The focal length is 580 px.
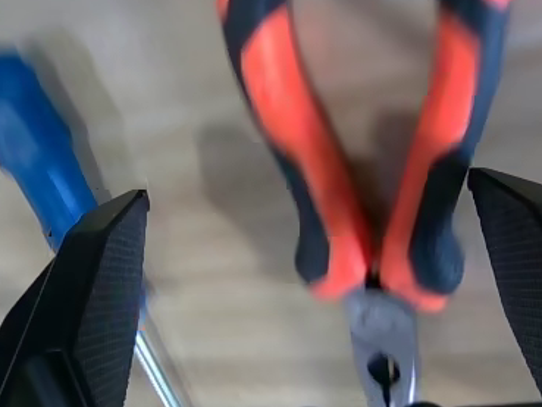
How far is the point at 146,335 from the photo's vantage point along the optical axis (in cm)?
20.5

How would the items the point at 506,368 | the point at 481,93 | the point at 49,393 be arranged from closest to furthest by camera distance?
the point at 49,393 < the point at 481,93 < the point at 506,368

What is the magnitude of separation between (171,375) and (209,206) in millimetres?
75

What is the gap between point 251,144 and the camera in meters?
0.15

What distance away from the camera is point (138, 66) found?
0.511 ft

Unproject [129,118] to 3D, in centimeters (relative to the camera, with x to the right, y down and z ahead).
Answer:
(-4.0, -2.4, 16.5)

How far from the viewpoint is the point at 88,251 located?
102 mm

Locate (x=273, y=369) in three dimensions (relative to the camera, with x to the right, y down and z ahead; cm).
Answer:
(0.1, 5.3, 18.8)

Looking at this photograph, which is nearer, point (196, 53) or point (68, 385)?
point (68, 385)

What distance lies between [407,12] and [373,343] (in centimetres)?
8.6

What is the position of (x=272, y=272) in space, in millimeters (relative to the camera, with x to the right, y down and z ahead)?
(1, 20, 171)

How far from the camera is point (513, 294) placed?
0.358ft

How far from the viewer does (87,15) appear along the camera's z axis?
0.503 ft

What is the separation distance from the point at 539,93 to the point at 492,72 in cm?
1.3

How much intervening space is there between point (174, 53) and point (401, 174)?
66mm

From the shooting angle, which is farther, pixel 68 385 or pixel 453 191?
pixel 453 191

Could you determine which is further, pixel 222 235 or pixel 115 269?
pixel 222 235

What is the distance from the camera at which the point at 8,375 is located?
0.08m

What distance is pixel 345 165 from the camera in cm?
14.6

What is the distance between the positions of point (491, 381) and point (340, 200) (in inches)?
2.99

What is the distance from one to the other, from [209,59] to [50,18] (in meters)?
0.05

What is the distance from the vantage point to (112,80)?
16.1 centimetres

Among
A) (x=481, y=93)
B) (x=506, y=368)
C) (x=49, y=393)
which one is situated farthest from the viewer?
(x=506, y=368)
